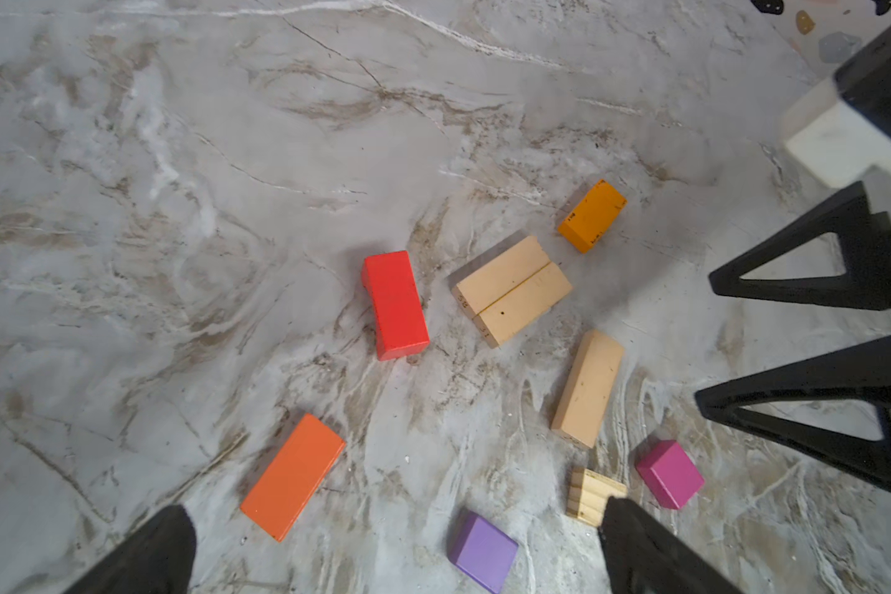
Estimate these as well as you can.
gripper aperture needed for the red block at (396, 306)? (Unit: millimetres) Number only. 30
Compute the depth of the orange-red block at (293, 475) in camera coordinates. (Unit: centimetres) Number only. 24.2
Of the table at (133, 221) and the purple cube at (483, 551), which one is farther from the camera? table
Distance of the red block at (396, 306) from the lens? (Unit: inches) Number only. 10.6
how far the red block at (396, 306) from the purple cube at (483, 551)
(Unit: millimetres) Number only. 144
